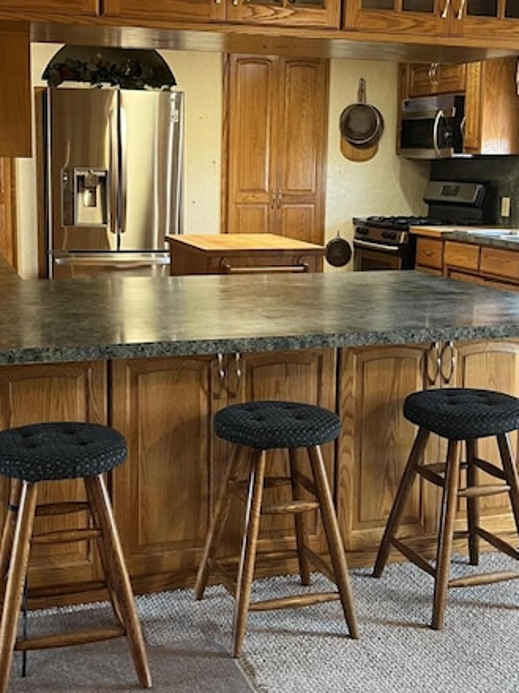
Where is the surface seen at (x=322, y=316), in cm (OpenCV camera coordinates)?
(20, -10, 308)

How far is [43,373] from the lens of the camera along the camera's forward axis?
9.19 ft

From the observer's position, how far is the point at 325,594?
2.84m

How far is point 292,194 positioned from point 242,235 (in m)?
1.17

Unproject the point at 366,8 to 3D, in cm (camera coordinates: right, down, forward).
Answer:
(35, -109, 314)

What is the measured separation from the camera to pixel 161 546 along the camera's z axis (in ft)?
10.0

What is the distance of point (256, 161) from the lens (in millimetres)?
6944

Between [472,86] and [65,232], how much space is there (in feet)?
9.20

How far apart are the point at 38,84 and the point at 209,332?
13.1 ft

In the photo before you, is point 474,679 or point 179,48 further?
point 179,48

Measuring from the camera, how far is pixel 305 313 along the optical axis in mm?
3140

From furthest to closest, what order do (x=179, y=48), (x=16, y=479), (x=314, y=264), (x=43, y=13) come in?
(x=314, y=264), (x=179, y=48), (x=43, y=13), (x=16, y=479)

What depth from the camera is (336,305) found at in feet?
10.8

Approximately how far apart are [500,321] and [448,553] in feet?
2.38

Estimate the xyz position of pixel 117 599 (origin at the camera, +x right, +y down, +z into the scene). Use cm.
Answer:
(-37, 65, 254)

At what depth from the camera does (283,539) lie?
3231 mm

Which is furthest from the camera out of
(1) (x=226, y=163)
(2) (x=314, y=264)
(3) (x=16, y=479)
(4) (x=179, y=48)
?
(1) (x=226, y=163)

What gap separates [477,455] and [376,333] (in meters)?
0.70

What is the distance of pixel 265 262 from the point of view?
5.37m

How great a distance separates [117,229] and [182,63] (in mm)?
1258

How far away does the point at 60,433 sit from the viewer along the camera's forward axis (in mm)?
2568

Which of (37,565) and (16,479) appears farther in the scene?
(37,565)

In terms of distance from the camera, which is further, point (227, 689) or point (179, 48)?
point (179, 48)
